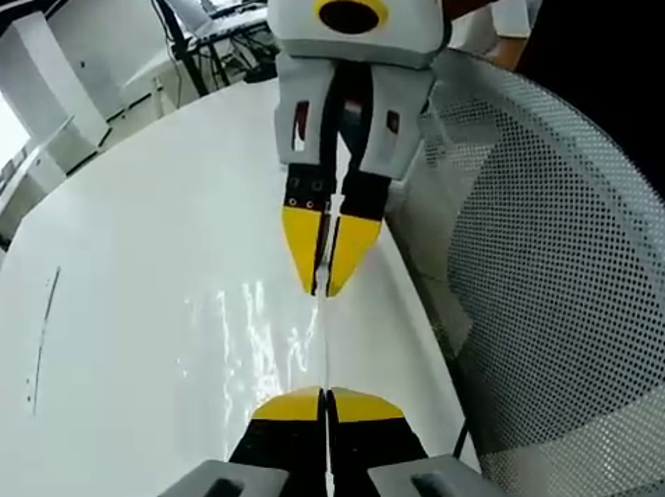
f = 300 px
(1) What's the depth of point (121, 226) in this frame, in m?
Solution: 0.406 m
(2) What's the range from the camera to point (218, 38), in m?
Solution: 0.574 m
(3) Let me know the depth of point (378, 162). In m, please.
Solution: 0.135 m
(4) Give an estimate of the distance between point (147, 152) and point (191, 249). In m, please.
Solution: 0.399 m
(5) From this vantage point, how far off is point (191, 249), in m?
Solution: 0.334 m
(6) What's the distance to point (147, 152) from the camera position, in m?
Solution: 0.551 m
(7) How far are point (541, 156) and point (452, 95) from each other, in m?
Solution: 0.098 m
